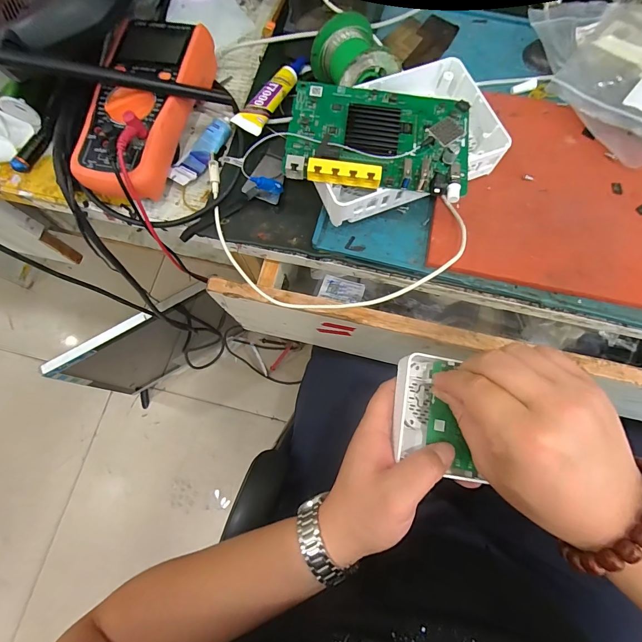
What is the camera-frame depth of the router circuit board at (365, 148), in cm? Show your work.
Edges: (288, 128), (468, 152)
Physical span across the line of sight ~ 14.7 cm
Apparent span = sqrt((468 - 288)**2 + (152 - 128)**2) = 182 px
Focal length ~ 350 px
Depth = focal length * physical span / apparent span = 350 * 14.7 / 182 = 28.3 cm
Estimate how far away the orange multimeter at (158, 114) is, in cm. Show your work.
Edges: (175, 23), (112, 199)
Physical span across the line of sight ~ 17.6 cm
Apparent span = sqrt((175 - 112)**2 + (199 - 23)**2) = 187 px
Depth = focal length * physical span / apparent span = 350 * 17.6 / 187 = 32.9 cm
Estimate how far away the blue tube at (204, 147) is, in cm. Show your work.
Edges: (229, 120), (176, 183)
Physical span across the line of sight ~ 8.1 cm
Apparent span = sqrt((229 - 176)**2 + (183 - 120)**2) = 82 px
Depth = focal length * physical span / apparent span = 350 * 8.1 / 82 = 34.6 cm
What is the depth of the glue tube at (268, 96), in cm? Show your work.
Edges: (305, 59), (238, 127)
Physical span across the line of sight ~ 9.4 cm
Apparent span = sqrt((305 - 238)**2 + (127 - 59)**2) = 95 px
Depth = focal length * physical span / apparent span = 350 * 9.4 / 95 = 34.6 cm
